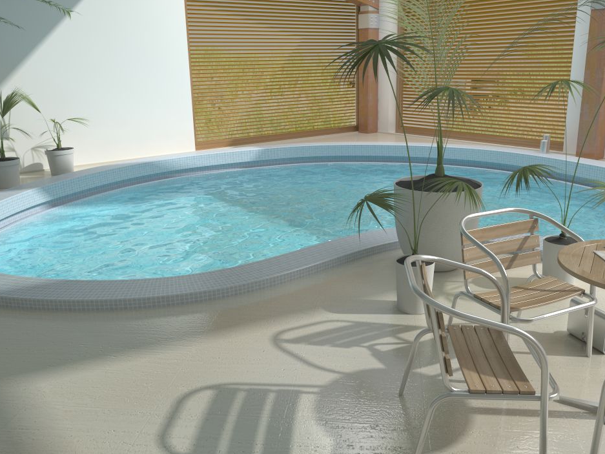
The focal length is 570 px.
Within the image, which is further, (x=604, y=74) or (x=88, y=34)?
(x=88, y=34)

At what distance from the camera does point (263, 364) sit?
3.06m

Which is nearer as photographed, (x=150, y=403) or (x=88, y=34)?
(x=150, y=403)

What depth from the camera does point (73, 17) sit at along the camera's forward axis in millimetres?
8733

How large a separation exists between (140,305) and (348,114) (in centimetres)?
1452

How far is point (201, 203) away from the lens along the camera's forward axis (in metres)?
7.73

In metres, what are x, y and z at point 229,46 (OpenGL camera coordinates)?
(-1.39, 3.46, -10.94)

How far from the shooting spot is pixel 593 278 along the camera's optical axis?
7.24ft

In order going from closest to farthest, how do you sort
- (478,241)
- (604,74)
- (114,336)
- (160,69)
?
1. (478,241)
2. (114,336)
3. (604,74)
4. (160,69)

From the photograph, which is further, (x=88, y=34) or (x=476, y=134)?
(x=476, y=134)

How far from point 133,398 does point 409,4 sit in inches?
109

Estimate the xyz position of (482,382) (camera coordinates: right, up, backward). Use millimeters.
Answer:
(687, -593, -2177)

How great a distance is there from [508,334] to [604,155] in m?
7.31

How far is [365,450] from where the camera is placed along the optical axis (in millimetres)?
2368

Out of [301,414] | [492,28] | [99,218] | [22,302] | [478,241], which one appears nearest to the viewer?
[301,414]

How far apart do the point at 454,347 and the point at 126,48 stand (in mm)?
8423

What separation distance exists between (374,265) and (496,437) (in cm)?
215

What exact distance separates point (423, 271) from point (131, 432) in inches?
57.4

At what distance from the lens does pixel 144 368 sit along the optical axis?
306cm

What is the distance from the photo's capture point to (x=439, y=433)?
2464 mm

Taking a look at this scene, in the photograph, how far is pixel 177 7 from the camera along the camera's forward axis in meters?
9.67

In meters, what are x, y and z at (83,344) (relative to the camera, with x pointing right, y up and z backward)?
(-1.27, -0.68, -3.34)

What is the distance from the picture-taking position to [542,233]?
238 inches
